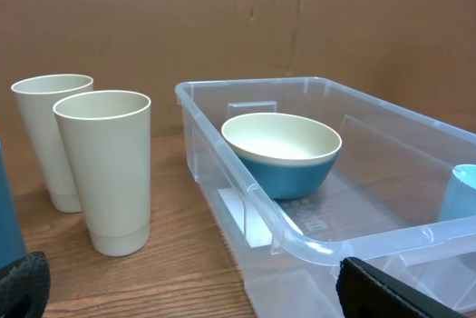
Camera view: the blue bowl near (286, 146) left or right of the gripper?
[A] right
[B] left
[A]
Checking: how far is the blue bowl near (286, 146) from my camera right now?
[A] 97.7 cm
[B] 11.6 cm
[C] 48.1 cm
[D] 23.6 cm
[C]
